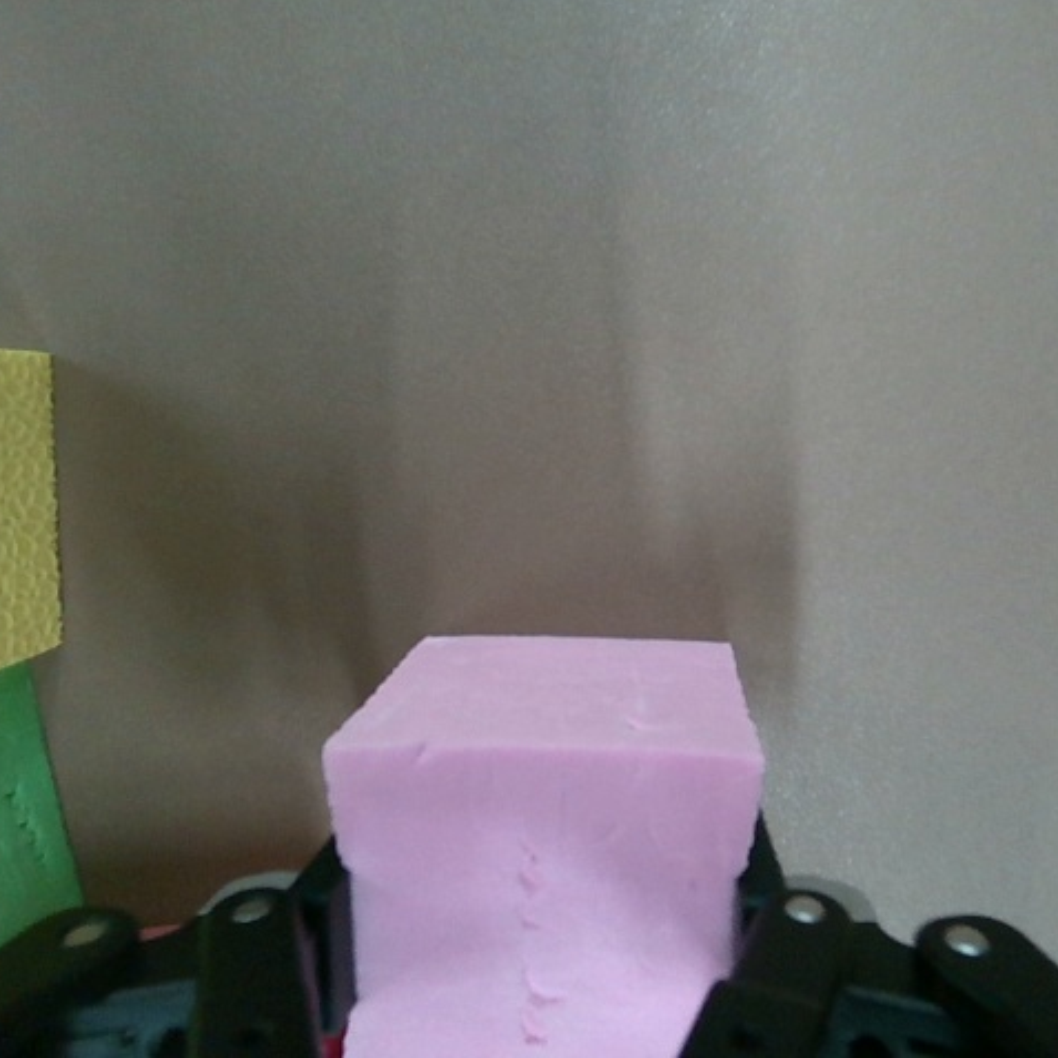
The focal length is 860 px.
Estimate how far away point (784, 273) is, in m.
0.164
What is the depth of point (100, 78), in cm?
16.1
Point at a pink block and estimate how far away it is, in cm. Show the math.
Position in the image: (544, 797)
Edge pixels: (340, 847), (748, 847)
Span in the image = 748 - 340 = 408 px
Real span ~ 5.9 cm
Distance from the camera = focal length * real span / span in the image = 860 * 5.9 / 408 = 12.4 cm
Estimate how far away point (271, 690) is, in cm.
17.8
